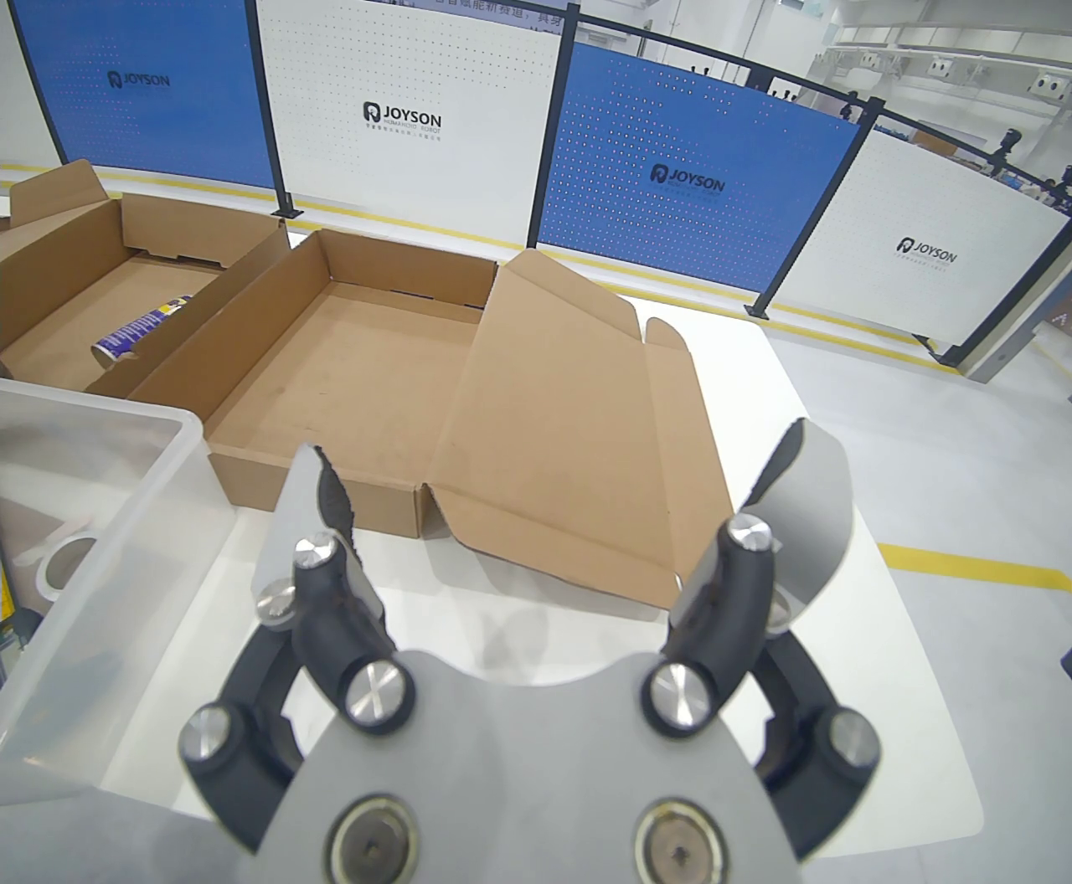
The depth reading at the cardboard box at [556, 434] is 33.6 cm.
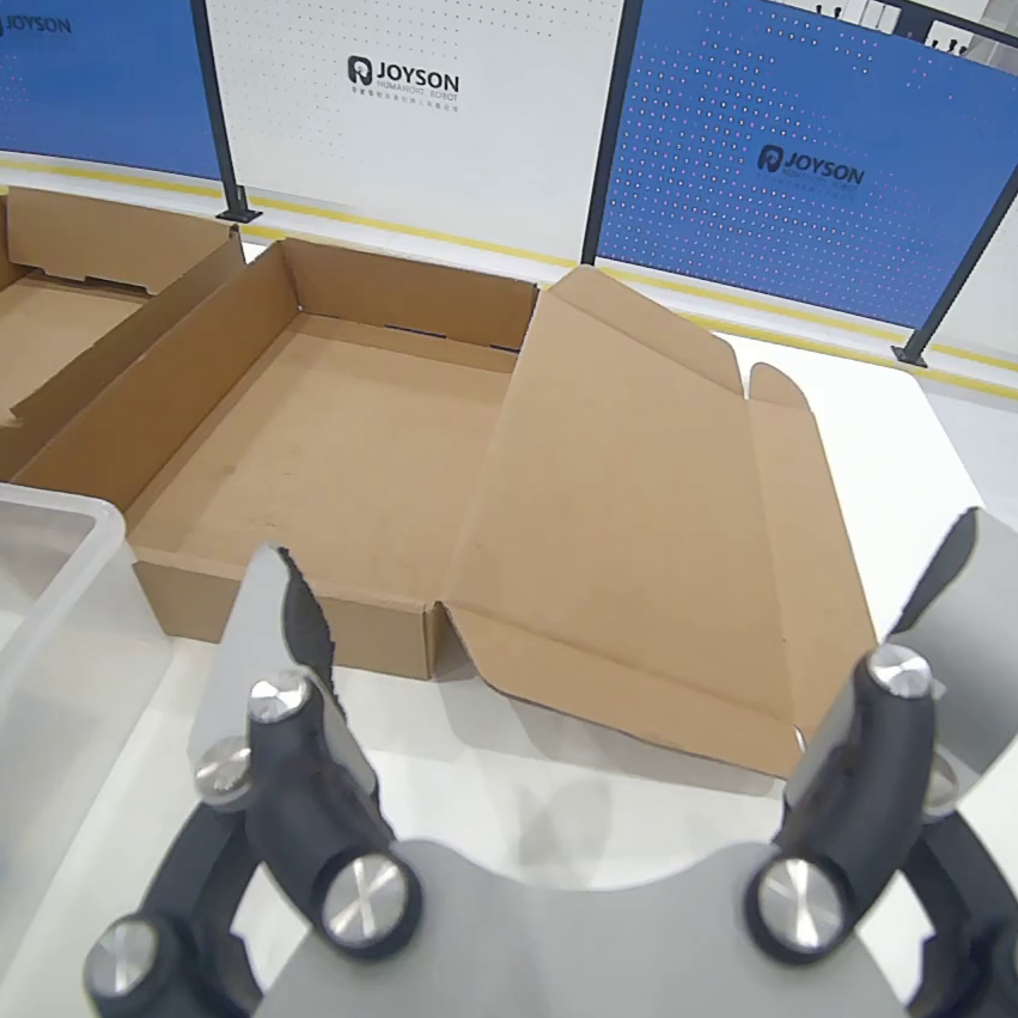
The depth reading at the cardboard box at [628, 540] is 33.4 cm.
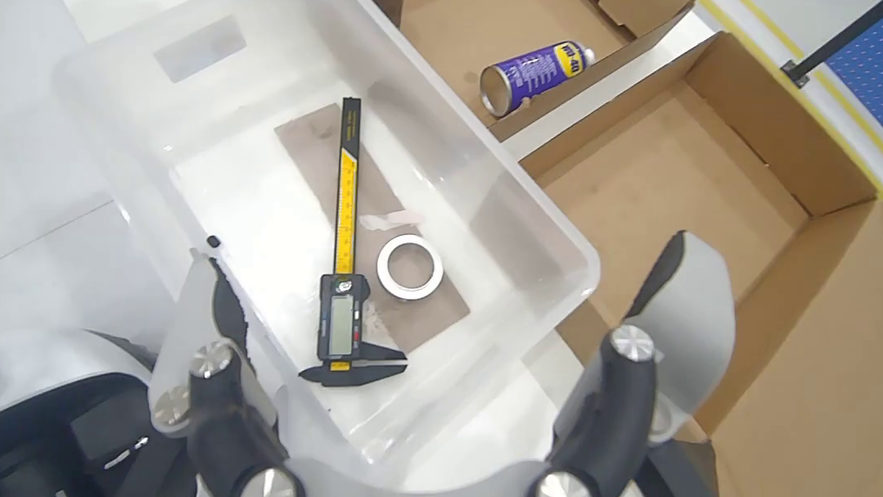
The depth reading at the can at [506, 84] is 32.9 cm.
